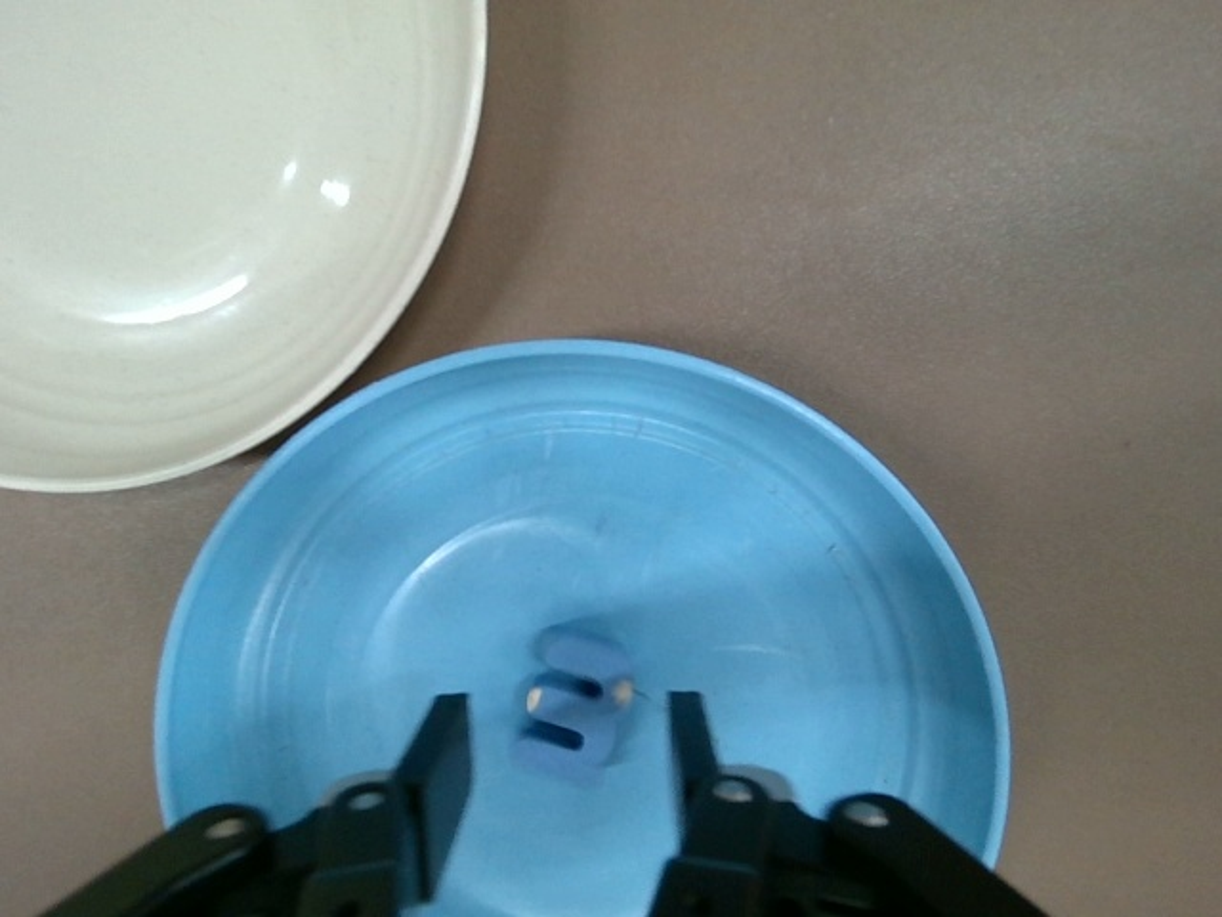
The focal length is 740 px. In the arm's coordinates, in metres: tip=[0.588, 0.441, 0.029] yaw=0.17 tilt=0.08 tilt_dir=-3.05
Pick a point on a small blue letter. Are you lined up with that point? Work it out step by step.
Small blue letter: pixel (571, 698)
Spot straight below the gripper: (576, 694)
Gap right in the picture ~ -0.001 m
Gap up in the picture ~ -0.001 m
Picture right, in the arm's axes = (cos(yaw), sin(yaw)) = (cos(0.17), sin(0.17)) = (0.986, 0.169)
Picture up, in the arm's axes = (-sin(yaw), cos(yaw)) = (-0.169, 0.986)
Move = gap right * picture right + gap up * picture up = -0.001 * (0.986, 0.169) + (-0.001) * (-0.169, 0.986) = (-0.001, -0.001) m
Target = tip + move = (0.588, 0.441) + (-0.001, -0.001) = (0.587, 0.440) m
Length of the move = sqrt((-0.001)**2 + (-0.001)**2) = 0.001 m
Lined up (within 0.02 m)? 0.001 < 0.02, so yes
